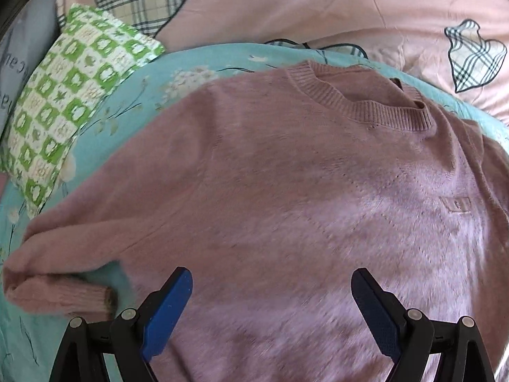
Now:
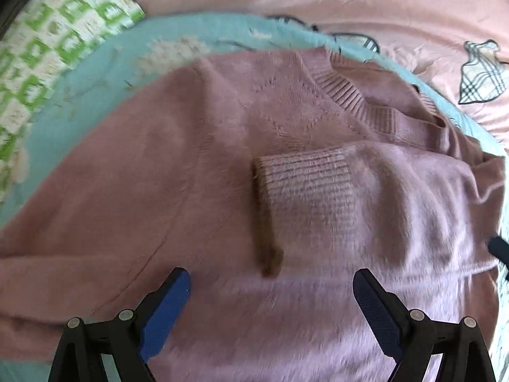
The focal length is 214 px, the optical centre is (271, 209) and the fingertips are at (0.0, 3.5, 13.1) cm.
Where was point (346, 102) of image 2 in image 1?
[328, 102]
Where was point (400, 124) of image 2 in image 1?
[379, 113]
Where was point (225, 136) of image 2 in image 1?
[231, 136]
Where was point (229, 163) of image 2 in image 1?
[234, 155]
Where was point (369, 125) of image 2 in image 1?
[350, 117]
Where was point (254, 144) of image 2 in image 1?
[252, 139]
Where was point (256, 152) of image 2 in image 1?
[253, 145]
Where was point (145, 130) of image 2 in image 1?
[171, 137]
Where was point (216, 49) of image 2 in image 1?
[223, 74]
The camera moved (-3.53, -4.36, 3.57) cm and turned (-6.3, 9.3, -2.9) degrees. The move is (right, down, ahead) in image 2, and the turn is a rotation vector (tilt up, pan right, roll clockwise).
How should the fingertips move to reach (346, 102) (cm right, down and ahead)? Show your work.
In image 1: (328, 102)
Lens distortion: large, but it has little effect on this depth
Corrected for the turn = (328, 102) rotated by (6.3, -9.3, 2.9) degrees = (300, 77)
Parallax in x = 300 - 346 = -46 px
Pixels from centre = 300 - 271 = 29 px
Depth = (focal length * move right - pixels from centre * move ahead) / parallax = (214 * (-3.53) - 29 * 3.57) / (-46) = (-755.42 - 103.53) / (-46) = -858.95 / (-46) = 18.7 cm
Right of the camera ≈ 7.5 cm
Down from the camera ≈ -10.8 cm
Offset = (right, down, depth) - fingertips = (7.5, -10.8, 18.7) - (0.0, 3.5, 13.1) = (7.5, -14.3, 5.6) cm
If I closed now, would that point be between the fingertips? no
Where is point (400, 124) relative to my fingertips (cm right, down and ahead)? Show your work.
In image 1: (379, 113)
Lens distortion: too large to triangulate
Depth ≈ 18.5 cm
Right of the camera ≈ 13.7 cm
Down from the camera ≈ -9.0 cm
Offset = (right, down, depth) - fingertips = (13.7, -9.0, 18.5) - (0.0, 3.5, 13.1) = (13.7, -12.5, 5.4) cm
If I closed now, would that point be between the fingertips? no
